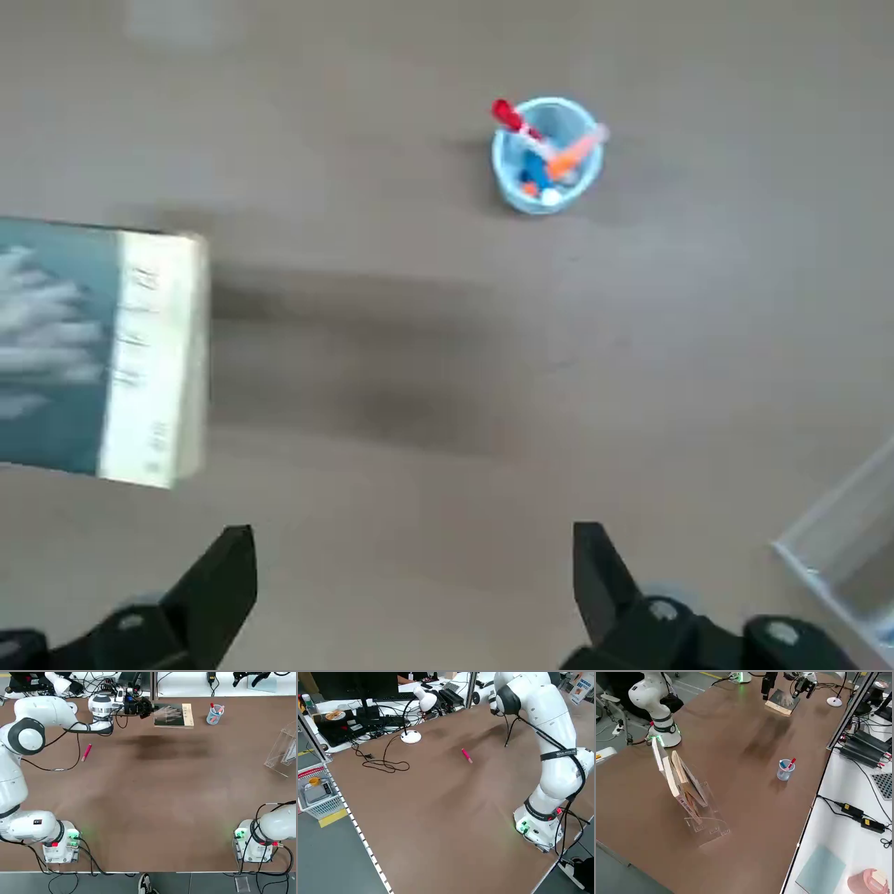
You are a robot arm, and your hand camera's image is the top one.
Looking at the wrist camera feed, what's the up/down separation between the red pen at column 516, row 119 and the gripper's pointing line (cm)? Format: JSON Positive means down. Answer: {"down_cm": -20}
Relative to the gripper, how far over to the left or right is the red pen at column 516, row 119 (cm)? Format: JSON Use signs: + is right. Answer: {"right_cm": 6}
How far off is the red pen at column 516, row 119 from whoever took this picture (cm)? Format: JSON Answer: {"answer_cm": 44}
